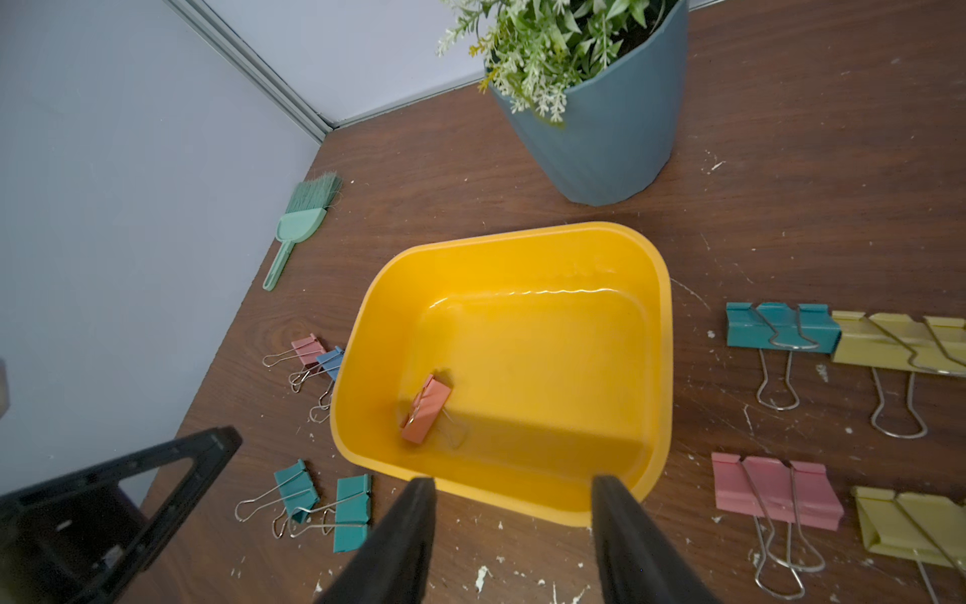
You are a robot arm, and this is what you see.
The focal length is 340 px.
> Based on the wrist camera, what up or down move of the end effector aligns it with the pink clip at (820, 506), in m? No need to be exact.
0.06 metres down
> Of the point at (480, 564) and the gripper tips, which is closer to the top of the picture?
the gripper tips
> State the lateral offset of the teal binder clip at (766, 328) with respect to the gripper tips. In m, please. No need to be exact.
0.16 metres to the right
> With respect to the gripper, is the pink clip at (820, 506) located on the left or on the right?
right
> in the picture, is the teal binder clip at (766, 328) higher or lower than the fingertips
higher
